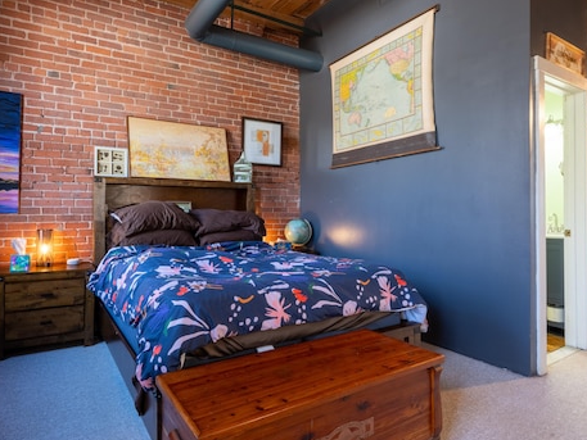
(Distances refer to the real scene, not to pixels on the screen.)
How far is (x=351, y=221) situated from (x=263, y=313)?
2344mm

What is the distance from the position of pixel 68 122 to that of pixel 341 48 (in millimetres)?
2831

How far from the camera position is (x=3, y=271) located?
273 cm

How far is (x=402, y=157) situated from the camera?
11.0 ft

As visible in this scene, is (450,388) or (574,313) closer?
(450,388)

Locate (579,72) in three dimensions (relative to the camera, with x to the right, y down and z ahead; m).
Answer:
(2.18, -1.13, 2.98)

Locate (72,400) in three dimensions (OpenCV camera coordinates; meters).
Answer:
(-1.26, 1.03, 2.09)

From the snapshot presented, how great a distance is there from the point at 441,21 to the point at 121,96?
2923mm

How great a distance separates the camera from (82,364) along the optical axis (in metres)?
2.58

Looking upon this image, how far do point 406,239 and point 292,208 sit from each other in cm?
170

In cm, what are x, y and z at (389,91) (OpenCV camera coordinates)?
(85, -115, 339)

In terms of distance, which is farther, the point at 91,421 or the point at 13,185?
the point at 13,185

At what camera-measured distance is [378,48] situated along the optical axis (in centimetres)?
351

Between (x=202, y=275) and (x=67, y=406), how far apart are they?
1034 mm

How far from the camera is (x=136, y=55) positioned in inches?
142

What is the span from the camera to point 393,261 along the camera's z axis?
11.4 ft

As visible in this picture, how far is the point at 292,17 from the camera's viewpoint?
4.49 m

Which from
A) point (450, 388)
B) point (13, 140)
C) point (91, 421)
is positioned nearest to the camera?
point (91, 421)

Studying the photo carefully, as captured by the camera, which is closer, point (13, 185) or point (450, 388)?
point (450, 388)

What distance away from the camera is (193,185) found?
3.78 metres

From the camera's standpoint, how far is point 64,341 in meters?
2.85

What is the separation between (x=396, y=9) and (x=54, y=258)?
378cm

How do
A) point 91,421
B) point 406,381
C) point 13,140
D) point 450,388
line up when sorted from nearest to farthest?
point 406,381
point 91,421
point 450,388
point 13,140
